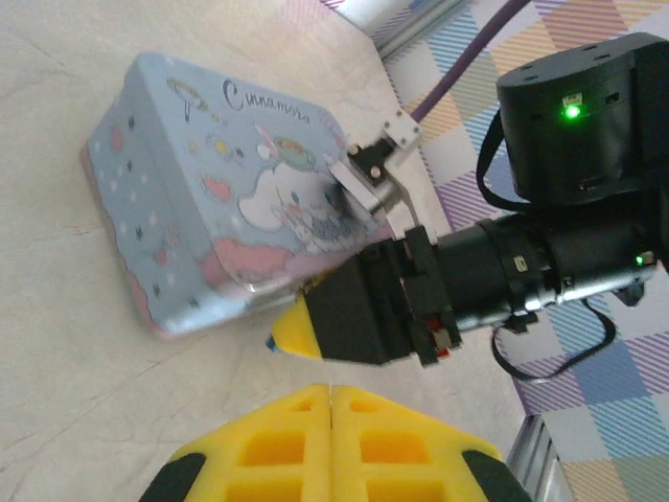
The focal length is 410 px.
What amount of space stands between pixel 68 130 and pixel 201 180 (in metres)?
0.110

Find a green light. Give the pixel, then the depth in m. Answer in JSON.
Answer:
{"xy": [570, 108], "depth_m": 0.170}

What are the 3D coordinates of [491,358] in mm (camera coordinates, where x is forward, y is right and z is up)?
(622, 249, -161)

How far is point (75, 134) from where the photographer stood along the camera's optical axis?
0.234 metres

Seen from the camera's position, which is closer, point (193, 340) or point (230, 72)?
point (193, 340)

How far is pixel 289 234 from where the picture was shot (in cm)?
21.0

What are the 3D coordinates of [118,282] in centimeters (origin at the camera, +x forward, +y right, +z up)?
(22.1, -11.4, -1.7)

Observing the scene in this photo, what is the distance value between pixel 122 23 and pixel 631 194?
0.340 m

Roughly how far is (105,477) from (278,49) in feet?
1.427

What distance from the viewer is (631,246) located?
0.197 meters

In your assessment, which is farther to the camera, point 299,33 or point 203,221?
point 299,33

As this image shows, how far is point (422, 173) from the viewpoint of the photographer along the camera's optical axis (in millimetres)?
695

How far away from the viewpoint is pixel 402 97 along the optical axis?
81.0 centimetres

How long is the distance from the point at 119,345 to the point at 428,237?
16.5cm

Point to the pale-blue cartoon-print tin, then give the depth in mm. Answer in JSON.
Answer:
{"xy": [199, 188], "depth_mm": 179}

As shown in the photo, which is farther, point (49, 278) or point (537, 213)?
point (537, 213)

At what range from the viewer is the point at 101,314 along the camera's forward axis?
0.208 meters

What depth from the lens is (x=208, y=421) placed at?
23.0 centimetres

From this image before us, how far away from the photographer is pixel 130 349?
21.2cm
